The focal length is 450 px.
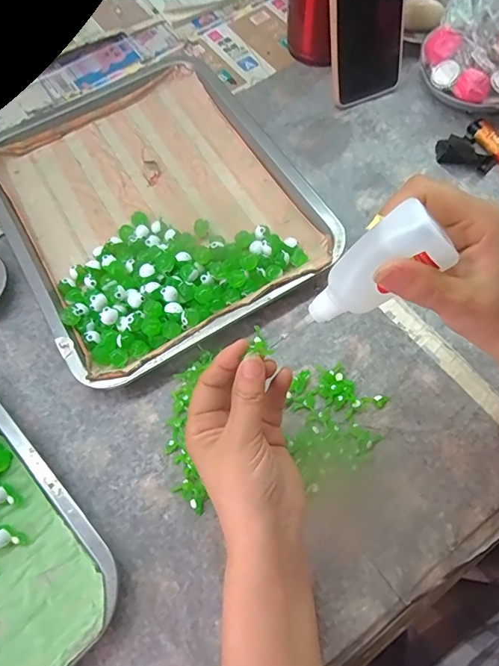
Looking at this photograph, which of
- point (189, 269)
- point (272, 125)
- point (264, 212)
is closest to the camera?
point (189, 269)

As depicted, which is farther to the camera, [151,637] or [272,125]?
[272,125]

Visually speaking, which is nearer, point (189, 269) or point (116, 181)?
point (189, 269)

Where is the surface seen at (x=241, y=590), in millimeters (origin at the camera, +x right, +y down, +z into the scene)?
(-4, 145, 251)

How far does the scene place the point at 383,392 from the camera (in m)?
0.36

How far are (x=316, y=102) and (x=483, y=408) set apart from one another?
0.36 metres

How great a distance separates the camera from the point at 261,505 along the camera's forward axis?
0.833 ft

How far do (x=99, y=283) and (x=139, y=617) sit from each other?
0.26 m

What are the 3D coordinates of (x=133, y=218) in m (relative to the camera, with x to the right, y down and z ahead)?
(-0.109, -0.108, 0.427)

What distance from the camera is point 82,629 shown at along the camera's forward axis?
290 mm

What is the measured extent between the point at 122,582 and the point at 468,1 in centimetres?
60.8

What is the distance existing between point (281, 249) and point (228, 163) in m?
0.12

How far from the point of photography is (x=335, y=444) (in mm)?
341

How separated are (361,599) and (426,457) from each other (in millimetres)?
111

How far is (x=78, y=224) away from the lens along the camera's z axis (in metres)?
0.44

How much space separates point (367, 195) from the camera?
440 mm

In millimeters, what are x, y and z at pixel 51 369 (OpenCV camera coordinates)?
(-167, 31, 383)

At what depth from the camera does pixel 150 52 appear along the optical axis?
53.2 centimetres

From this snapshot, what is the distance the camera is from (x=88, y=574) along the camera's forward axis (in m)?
0.32

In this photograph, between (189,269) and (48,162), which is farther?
(48,162)

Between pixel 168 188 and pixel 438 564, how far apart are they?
401 mm

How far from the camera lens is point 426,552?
1.030ft

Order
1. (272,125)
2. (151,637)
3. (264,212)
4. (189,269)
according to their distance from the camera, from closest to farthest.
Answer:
(151,637)
(189,269)
(264,212)
(272,125)
